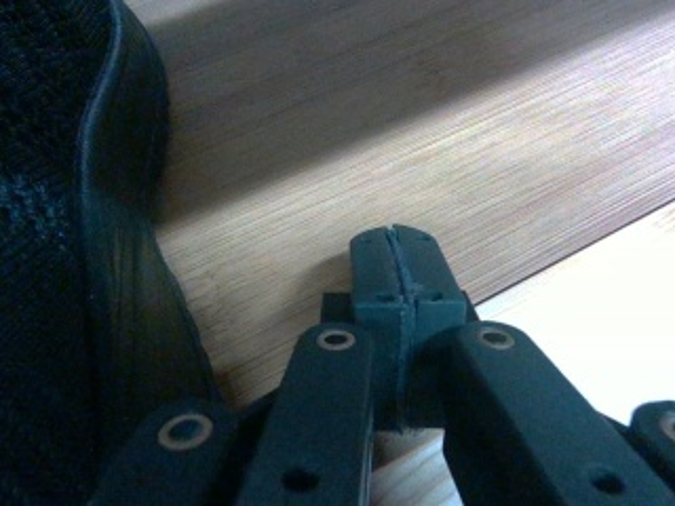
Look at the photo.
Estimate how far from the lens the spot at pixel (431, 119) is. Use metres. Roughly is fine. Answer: It's 0.14 m away.
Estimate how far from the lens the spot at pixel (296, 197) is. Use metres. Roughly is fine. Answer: It's 0.13 m away.
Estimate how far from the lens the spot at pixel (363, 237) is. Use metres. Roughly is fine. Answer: It's 0.10 m away.
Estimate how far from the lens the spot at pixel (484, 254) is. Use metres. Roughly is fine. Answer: It's 0.12 m away.
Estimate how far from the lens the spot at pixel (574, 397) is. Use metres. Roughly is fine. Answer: It's 0.06 m away.
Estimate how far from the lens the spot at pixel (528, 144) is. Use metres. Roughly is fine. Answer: It's 0.13 m away.
